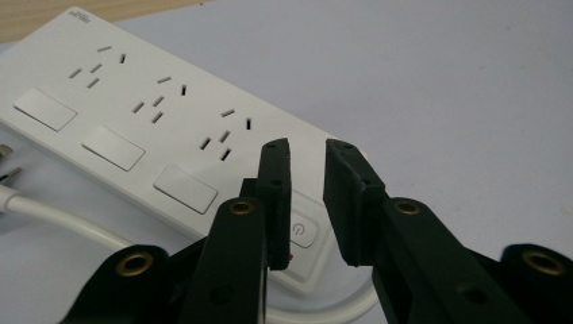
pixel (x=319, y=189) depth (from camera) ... 0.153 m.
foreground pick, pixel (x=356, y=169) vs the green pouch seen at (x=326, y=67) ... No green pouch visible.
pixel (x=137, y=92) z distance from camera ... 0.167 m.
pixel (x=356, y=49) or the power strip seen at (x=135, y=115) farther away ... Pixel (x=356, y=49).
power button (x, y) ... (x=302, y=234)
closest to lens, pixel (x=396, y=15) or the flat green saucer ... Not in view.
